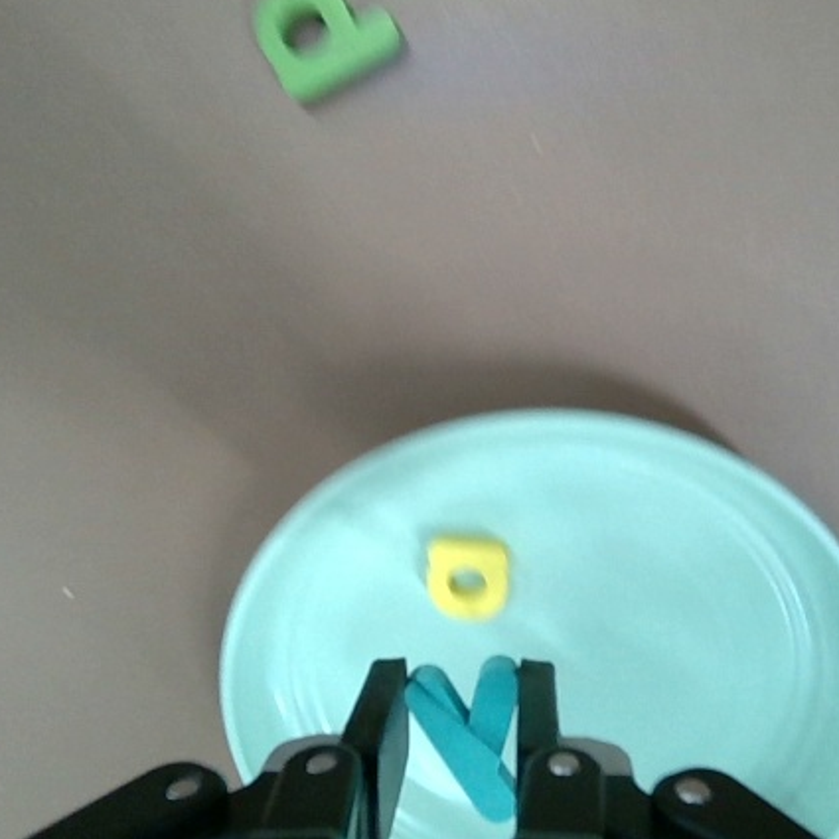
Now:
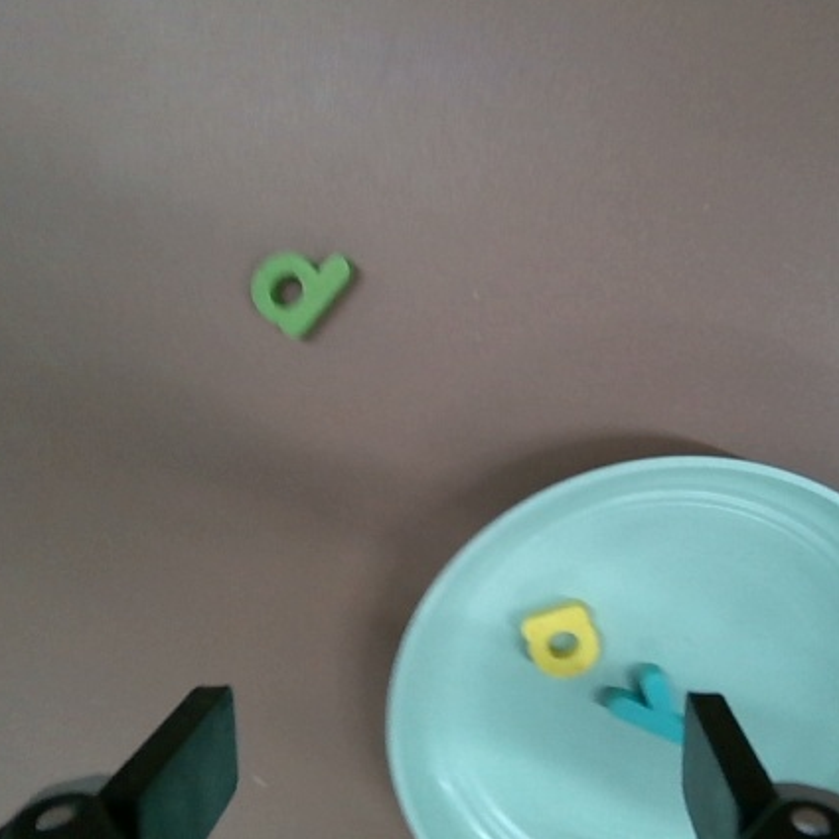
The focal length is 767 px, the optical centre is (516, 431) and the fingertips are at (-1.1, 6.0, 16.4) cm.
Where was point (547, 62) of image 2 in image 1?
out of view
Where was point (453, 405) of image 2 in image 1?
[453, 265]
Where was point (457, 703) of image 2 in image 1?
[324, 599]
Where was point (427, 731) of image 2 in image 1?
[279, 616]
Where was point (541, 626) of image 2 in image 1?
[451, 555]
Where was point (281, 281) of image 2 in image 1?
[299, 14]
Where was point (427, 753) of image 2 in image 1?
[269, 638]
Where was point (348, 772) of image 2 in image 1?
[174, 622]
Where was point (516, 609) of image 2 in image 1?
[430, 524]
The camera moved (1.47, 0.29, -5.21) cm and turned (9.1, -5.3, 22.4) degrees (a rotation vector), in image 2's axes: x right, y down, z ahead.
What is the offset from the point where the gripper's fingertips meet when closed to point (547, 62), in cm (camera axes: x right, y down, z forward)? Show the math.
Match in image 1: out of view, so can't triangulate
Depth ≈ 24.4 cm
Right of the camera ≈ 1.0 cm
Down from the camera ≈ -11.9 cm
Offset = (right, down, depth) - fingertips = (1.0, -11.9, 24.4) - (-1.1, 6.0, 16.4) = (2.1, -17.9, 8.0) cm
Would the fingertips close on that exact spot? no
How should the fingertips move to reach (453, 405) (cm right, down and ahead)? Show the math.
Match in image 1: (453, 265)
Lens distortion: small
Without the rotation = (453, 265) rotated by (-9.1, 5.3, -22.4) degrees = (489, 409)
Disparity in x = 489 - 453 = 36 px
Pixels from centre = 489 - 516 = -27 px
Depth = (focal length × move right - pixels from centre × move ahead) / disparity = (767 × 1.47 - (-27) × (-5.21)) / 36 = (1127.49 - 140.67) / 36 = 986.82 / 36 = 27.4 cm
Right of the camera = (x - centre x) × depth / focal length = (453 - 516) × 27.4 / 767 = -2.3 cm
Down from the camera = (y - centre y) × depth / focal length = (405 - 431) × 27.4 / 767 = -0.9 cm
Offset = (right, down, depth) - fingertips = (-2.3, -0.9, 27.4) - (-1.1, 6.0, 16.4) = (-1.2, -6.9, 11.0) cm
Would the fingertips close on that exact spot? no
